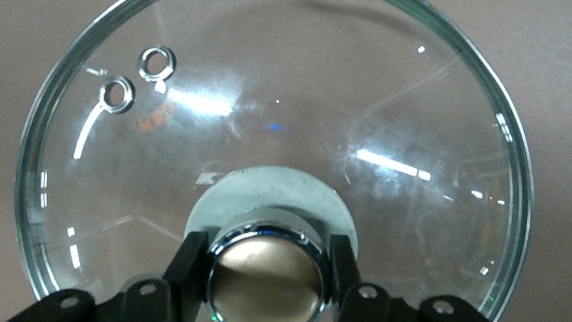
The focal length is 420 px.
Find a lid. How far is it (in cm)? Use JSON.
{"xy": [399, 82], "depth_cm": 22.8}
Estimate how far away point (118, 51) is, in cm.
20.4
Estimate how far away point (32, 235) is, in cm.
19.5
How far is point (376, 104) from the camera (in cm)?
23.2
